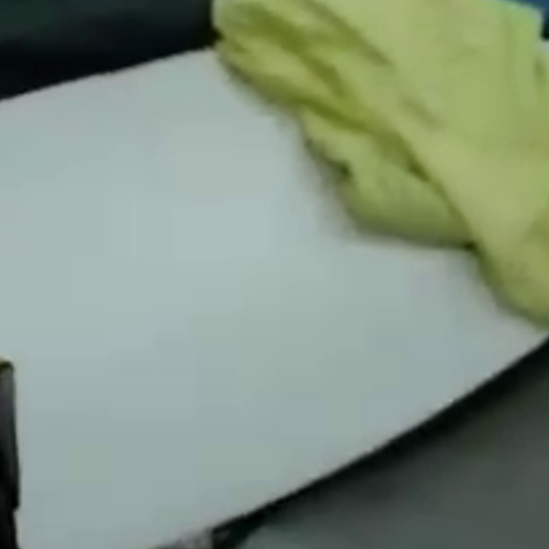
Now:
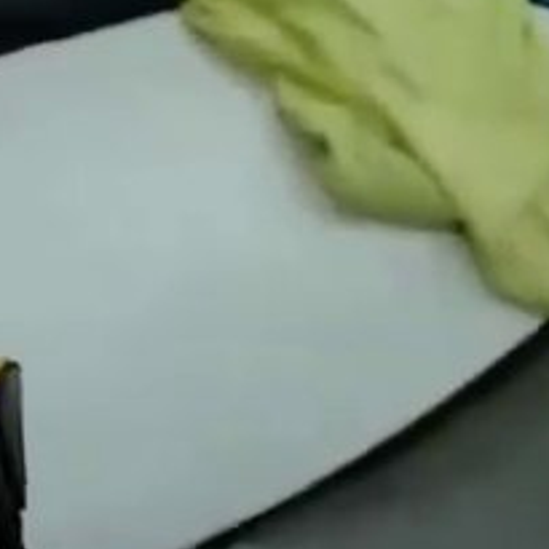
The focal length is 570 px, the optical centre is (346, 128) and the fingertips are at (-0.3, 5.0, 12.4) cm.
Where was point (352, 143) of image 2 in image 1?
[373, 169]
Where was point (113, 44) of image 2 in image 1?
[152, 78]
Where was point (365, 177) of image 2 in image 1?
[385, 200]
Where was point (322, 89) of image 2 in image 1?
[346, 121]
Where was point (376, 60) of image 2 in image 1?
[396, 94]
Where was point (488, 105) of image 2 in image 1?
[501, 135]
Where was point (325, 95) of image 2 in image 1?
[348, 126]
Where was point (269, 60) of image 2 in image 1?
[297, 94]
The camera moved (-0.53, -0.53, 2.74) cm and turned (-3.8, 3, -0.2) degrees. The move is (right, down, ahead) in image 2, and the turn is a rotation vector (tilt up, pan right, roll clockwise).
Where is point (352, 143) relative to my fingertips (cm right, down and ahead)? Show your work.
Match in image 1: (373, 169)
Lens distortion: too large to triangulate
Estimated depth ≈ 28.1 cm
Right of the camera = (x − centre x) × depth / focal length = (352 − 346) × 28.1 / 570 = 0.3 cm
Down from the camera = (y − centre y) × depth / focal length = (143 − 128) × 28.1 / 570 = 0.7 cm
Offset = (right, down, depth) − fingertips = (0.3, 0.7, 28.1) − (-0.3, 5.0, 12.4) = (0.6, -4.3, 15.7) cm
If I closed now, would that point be between the fingertips? no
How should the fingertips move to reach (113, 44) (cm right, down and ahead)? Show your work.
Match in image 1: (152, 78)
Lens distortion: too large to triangulate
Estimated depth ≈ 28.3 cm
Right of the camera ≈ -12.4 cm
Down from the camera ≈ -4.5 cm
Offset = (right, down, depth) − fingertips = (-12.4, -4.5, 28.3) − (-0.3, 5.0, 12.4) = (-12.1, -9.5, 15.9) cm
If I closed now, would that point be between the fingertips? no
